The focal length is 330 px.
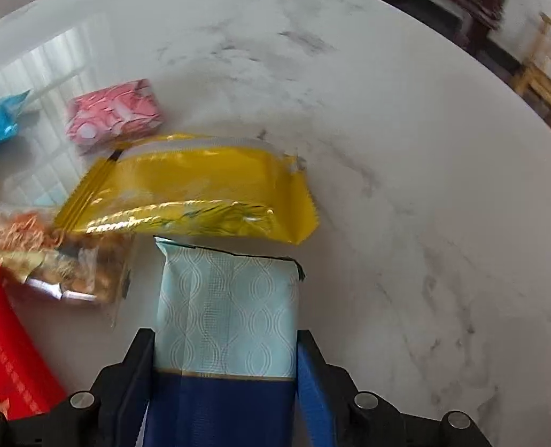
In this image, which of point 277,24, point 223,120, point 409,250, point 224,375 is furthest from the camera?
point 277,24

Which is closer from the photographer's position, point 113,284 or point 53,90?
point 113,284

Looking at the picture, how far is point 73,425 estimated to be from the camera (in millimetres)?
54

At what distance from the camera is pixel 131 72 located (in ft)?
0.647

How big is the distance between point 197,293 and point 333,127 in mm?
128

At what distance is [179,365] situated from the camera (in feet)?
0.308

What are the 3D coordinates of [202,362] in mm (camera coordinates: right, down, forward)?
(-22, 44, 95)

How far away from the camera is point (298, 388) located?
0.099 m

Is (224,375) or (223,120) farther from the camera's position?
(223,120)

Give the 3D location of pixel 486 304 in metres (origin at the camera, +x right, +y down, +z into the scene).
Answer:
(0.112, 0.039, 0.143)

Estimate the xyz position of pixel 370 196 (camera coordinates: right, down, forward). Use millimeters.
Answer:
(49, -14, 164)

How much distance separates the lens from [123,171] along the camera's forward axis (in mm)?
125

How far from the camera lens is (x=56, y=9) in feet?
0.881

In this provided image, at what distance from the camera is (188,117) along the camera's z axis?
0.177 metres

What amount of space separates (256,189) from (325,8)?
292 millimetres

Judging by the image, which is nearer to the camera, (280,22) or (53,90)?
(53,90)

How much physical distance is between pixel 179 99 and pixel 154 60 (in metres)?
0.055

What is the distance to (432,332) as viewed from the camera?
0.431ft

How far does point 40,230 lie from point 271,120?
0.437 ft

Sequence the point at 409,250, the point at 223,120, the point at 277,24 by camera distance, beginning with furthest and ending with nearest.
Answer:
1. the point at 277,24
2. the point at 223,120
3. the point at 409,250

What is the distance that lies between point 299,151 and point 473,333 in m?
0.129

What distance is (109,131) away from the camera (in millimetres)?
144

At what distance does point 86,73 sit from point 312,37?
183 mm
